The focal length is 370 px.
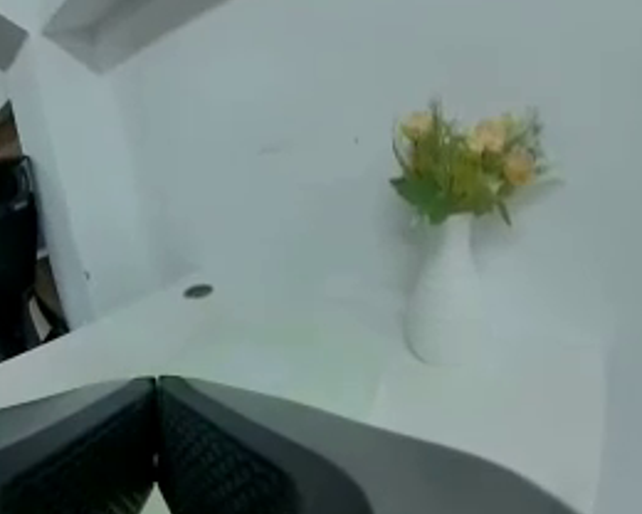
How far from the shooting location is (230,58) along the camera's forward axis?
641mm

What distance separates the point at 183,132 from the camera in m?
0.789

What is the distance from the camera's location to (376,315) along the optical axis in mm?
676

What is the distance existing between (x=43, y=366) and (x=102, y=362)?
0.121 meters

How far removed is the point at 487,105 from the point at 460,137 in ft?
0.369

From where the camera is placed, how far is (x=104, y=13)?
0.759m

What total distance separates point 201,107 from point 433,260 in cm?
55.4

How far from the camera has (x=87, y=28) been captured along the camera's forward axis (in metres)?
0.807

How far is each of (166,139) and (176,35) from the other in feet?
0.853

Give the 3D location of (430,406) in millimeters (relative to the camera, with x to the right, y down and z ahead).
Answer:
(139, 179, 474)

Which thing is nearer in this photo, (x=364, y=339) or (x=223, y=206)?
(x=364, y=339)

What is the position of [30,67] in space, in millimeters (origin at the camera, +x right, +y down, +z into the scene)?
(-799, -550, 751)

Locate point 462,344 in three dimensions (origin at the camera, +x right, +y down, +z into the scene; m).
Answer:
(0.191, 0.116, 0.527)

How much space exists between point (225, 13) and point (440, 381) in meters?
0.697

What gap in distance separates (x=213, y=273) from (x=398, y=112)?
0.587m

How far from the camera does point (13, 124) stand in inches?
62.90

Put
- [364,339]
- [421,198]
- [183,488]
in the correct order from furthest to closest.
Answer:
[364,339] > [421,198] > [183,488]

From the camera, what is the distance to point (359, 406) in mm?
483

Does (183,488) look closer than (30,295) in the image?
Yes

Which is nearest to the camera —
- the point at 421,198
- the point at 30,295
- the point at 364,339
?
the point at 421,198

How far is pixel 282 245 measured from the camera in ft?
2.493

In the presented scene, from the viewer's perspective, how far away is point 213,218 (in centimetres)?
84.2

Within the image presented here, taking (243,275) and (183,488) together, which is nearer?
(183,488)
